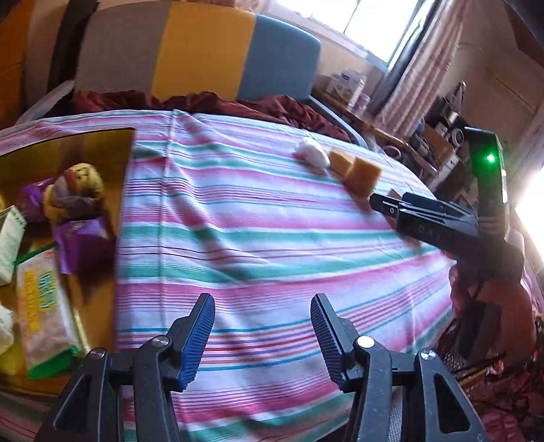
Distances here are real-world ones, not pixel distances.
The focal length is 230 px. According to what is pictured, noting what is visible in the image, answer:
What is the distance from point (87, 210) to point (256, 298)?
0.600ft

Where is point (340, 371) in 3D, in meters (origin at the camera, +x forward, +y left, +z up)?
(0.065, -0.025, -0.053)

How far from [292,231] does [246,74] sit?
2.890 ft

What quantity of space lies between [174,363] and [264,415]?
10.8 cm

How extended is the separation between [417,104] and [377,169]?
1621mm

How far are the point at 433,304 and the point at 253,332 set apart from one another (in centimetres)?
28.7

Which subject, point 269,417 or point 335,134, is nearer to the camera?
point 269,417

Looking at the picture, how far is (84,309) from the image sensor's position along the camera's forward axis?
12.2 centimetres

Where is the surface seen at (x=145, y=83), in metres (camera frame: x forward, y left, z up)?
(0.680, 0.500, 0.572)

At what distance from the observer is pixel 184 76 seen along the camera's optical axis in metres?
0.735

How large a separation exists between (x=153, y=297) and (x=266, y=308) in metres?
0.094

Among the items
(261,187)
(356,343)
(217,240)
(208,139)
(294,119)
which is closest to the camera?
(356,343)

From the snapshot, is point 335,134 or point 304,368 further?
point 335,134

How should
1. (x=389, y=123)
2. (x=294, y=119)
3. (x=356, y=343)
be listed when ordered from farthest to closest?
(x=389, y=123)
(x=294, y=119)
(x=356, y=343)

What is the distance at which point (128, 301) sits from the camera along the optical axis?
0.139 meters

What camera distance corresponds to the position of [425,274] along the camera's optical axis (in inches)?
12.23

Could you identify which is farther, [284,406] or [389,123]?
[389,123]

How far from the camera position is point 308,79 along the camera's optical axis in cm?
95.7

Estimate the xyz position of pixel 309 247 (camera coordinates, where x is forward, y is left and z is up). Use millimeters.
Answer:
(251, -42, -29)

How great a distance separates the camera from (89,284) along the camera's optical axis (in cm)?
13.6

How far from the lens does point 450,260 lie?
0.397 metres

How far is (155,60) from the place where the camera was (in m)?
0.639

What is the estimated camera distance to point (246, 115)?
50.0cm
